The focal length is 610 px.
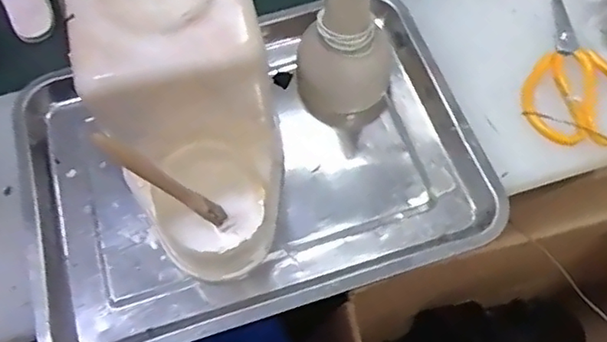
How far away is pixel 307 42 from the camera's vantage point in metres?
0.546

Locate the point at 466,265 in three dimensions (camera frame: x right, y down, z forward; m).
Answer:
(0.178, 0.104, 0.669)

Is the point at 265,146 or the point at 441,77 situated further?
the point at 441,77

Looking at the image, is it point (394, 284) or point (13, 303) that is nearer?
point (13, 303)

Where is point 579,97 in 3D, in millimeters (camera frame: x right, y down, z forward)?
(258, -68, 569)

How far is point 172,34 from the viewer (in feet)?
1.365

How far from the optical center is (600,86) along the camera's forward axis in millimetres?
576

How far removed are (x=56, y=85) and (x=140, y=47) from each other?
0.682 feet

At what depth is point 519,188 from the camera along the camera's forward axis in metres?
0.552

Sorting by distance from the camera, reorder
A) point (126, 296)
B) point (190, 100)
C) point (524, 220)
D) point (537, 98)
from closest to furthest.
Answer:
point (190, 100), point (126, 296), point (537, 98), point (524, 220)

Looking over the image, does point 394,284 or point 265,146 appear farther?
point 394,284

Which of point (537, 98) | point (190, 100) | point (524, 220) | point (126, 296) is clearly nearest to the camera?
point (190, 100)

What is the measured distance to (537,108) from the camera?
56.2 cm

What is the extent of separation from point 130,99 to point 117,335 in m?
0.199

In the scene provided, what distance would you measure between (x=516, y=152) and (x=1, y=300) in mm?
461

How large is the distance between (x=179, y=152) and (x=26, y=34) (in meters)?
0.353

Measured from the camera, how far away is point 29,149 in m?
0.564

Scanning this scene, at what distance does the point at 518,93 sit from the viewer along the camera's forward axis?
58.2 cm

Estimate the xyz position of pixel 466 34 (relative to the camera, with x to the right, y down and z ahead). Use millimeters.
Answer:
(165, -138, 617)

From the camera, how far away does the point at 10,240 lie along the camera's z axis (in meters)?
0.527

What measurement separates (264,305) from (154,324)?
0.314 feet

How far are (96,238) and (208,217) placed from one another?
0.425 ft

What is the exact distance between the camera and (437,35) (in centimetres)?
60.7
